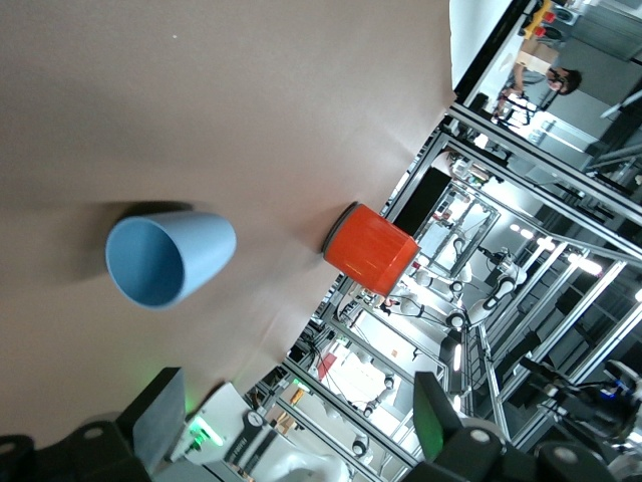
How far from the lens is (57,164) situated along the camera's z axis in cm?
24.2

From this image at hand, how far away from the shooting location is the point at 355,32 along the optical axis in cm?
47.1

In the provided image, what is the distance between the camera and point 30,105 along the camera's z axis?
0.684 feet

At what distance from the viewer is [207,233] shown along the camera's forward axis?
349 millimetres

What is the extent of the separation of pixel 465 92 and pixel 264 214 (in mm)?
1510

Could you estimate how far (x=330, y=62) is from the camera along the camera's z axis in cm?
46.3

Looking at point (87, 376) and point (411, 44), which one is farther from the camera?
point (411, 44)

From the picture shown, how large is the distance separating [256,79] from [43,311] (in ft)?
0.88

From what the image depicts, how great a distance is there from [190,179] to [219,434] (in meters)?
0.76

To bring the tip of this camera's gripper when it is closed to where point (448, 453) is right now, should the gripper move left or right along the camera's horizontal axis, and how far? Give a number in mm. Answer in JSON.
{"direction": "right", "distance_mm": 42}

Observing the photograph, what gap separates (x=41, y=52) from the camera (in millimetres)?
198

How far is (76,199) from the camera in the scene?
0.27 m

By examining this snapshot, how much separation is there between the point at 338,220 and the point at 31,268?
0.75 m

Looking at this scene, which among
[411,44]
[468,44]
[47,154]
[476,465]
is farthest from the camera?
[468,44]

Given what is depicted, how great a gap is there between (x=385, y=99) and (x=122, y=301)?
56.6cm

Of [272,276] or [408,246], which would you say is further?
[408,246]

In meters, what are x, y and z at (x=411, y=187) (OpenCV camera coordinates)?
(0.442, -0.293, 1.962)

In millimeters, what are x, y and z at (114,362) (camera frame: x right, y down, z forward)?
(-244, 136, 449)

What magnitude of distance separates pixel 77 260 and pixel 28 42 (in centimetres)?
16.7

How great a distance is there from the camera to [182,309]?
519 millimetres

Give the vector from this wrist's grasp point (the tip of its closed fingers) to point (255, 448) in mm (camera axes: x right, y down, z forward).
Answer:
(-154, 421, 756)

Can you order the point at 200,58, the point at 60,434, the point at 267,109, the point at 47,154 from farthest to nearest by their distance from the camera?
the point at 60,434 > the point at 267,109 > the point at 200,58 > the point at 47,154

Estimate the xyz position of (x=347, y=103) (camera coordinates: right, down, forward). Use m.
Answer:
(0.035, -0.213, 0.584)

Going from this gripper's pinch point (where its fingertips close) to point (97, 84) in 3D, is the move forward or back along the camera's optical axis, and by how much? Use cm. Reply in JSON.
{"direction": "forward", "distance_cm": 6.9}

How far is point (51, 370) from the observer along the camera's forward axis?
0.36 meters

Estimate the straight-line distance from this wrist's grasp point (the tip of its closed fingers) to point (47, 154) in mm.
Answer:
207
